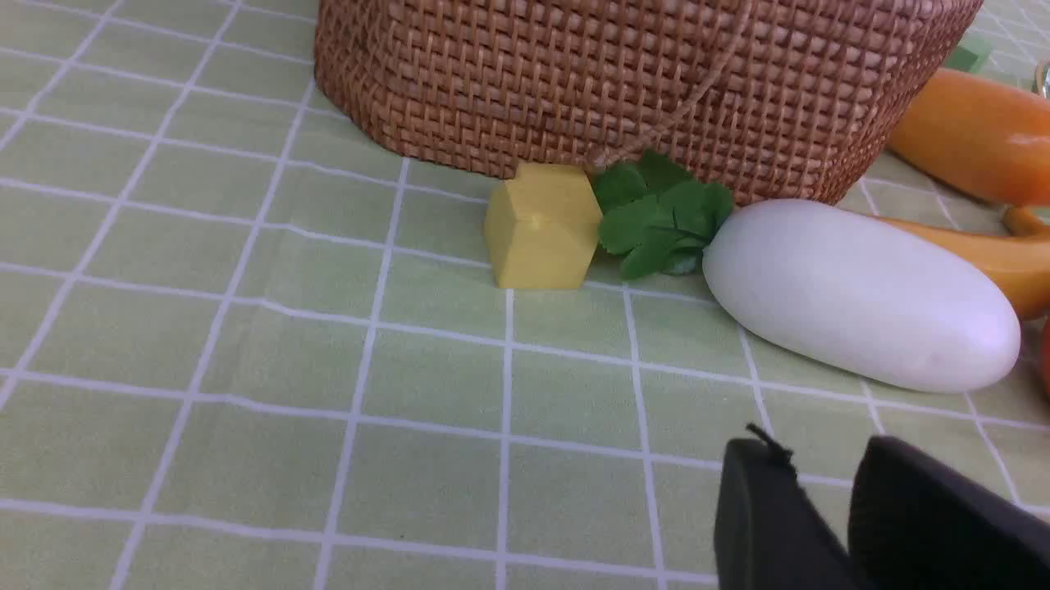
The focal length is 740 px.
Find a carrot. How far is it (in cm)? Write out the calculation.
Pixel: (971, 132)
Endpoints: (963, 191), (996, 82)
Size in pixels = sqrt((996 - 963)^2 + (191 - 82)^2) = 114 px
Actual size ≈ 5.9 cm
Distance = focal length * actual size / size in pixels = 740 * 5.9 / 114 = 38.3 cm
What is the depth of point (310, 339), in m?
0.246
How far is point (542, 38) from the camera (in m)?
0.278
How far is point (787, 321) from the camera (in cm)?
27.3
